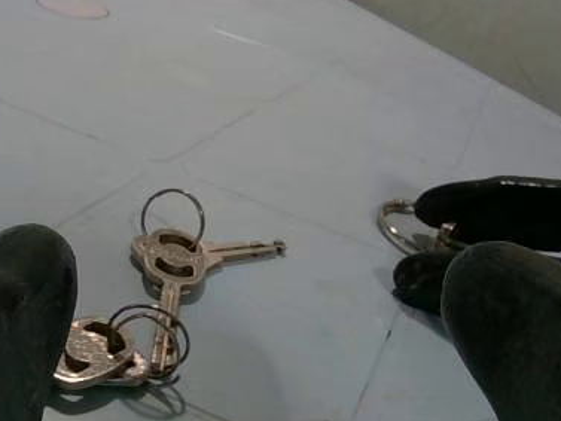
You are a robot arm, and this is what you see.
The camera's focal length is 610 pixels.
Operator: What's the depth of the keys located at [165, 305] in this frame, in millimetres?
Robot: 181 mm.
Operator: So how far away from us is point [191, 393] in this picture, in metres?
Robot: 0.161 m.
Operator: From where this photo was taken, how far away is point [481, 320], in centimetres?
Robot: 9.6 cm.
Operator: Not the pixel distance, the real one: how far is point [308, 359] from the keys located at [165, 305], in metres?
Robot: 0.047 m.
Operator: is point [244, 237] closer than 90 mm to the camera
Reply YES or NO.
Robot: NO.
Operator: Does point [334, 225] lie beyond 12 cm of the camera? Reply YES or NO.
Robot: YES.
